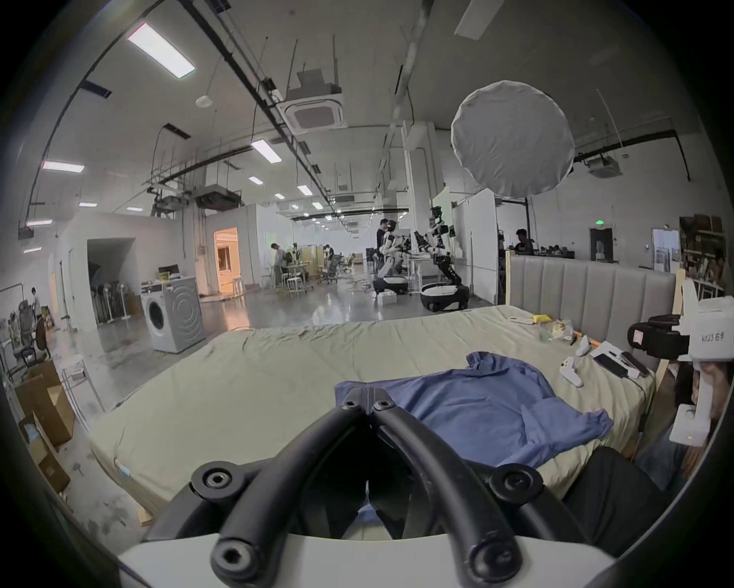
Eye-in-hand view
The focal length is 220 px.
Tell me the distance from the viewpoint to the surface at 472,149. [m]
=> Its depth is about 1.125 meters.
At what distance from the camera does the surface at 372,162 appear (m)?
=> Roughly 7.187 meters from the viewpoint.
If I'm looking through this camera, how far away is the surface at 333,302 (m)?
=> 4.317 meters.
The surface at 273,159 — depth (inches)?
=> About 165.8 inches.
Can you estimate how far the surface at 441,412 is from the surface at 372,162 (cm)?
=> About 851.7 centimeters, straight-line.
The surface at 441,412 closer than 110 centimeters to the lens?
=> Yes.
